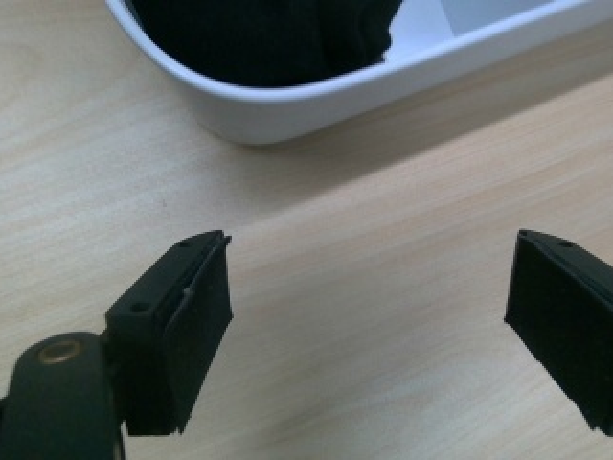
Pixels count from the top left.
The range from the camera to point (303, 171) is 17.1 centimetres.
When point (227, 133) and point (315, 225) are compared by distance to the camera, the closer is point (227, 133).
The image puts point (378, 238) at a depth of 17.6 centimetres.
